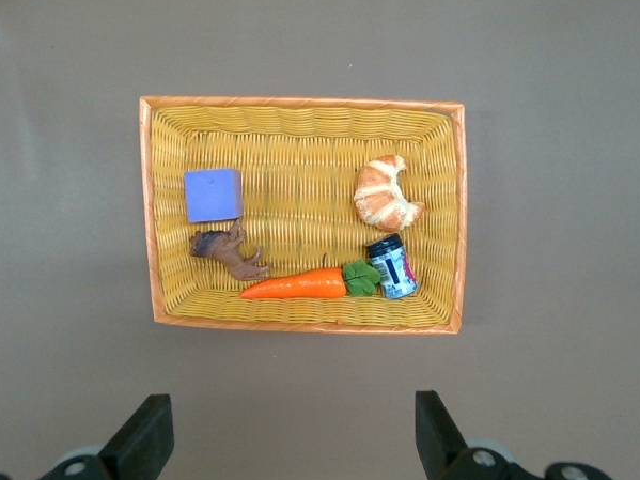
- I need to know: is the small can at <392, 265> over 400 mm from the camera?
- yes
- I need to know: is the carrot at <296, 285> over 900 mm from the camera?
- no
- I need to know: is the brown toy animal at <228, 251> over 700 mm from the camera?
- no
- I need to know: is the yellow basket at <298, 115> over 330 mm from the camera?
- yes
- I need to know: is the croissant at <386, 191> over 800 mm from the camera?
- no
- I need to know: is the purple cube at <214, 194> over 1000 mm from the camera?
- no
